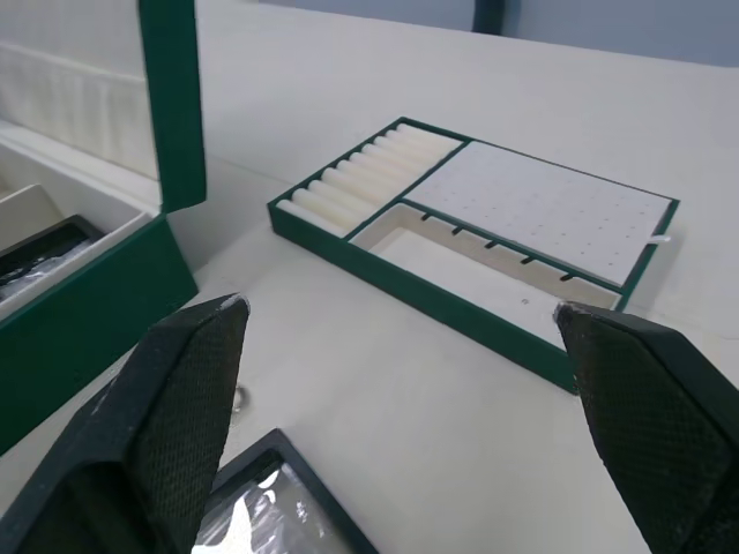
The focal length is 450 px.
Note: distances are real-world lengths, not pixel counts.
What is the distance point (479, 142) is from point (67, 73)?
0.298 m

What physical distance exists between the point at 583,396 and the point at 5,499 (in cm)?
22.5

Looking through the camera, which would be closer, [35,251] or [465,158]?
[35,251]

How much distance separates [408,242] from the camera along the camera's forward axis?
0.936ft

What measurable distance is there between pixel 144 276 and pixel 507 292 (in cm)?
19.5

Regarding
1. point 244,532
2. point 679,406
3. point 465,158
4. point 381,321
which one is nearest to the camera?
point 679,406

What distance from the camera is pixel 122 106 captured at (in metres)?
0.271

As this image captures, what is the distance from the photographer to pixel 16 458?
199mm

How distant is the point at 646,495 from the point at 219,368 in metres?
0.075

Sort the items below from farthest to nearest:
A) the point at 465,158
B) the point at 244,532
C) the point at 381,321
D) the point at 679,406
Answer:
the point at 465,158, the point at 381,321, the point at 244,532, the point at 679,406

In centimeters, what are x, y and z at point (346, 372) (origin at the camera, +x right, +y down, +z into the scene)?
(-1.2, 4.6, 22.0)

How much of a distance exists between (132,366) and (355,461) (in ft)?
0.461

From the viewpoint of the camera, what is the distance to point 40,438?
0.206 m

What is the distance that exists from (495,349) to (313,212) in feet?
0.500

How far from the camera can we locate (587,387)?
91 millimetres

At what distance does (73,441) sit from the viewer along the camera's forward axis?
5.6cm

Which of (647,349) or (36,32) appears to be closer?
(647,349)

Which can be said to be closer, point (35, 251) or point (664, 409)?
point (664, 409)

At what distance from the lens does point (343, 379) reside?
0.218m

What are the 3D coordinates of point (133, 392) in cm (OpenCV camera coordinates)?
(-3.2, 1.6, 6.0)

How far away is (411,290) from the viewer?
24.7 centimetres

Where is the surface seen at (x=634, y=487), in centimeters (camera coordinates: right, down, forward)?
(4.5, 3.6, 7.5)

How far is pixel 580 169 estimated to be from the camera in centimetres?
33.6
